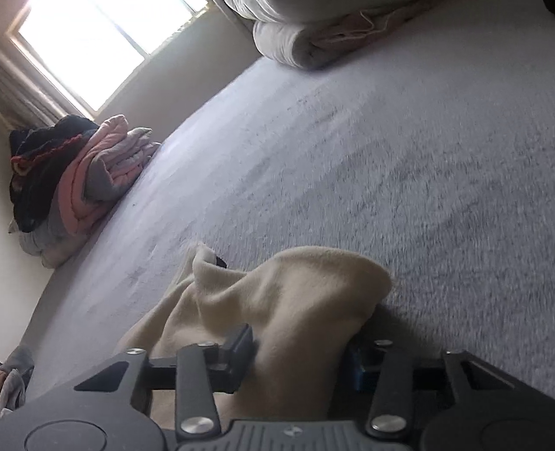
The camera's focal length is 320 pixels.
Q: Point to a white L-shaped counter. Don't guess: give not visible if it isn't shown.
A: not visible
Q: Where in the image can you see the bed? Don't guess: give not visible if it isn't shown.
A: (x=472, y=152)
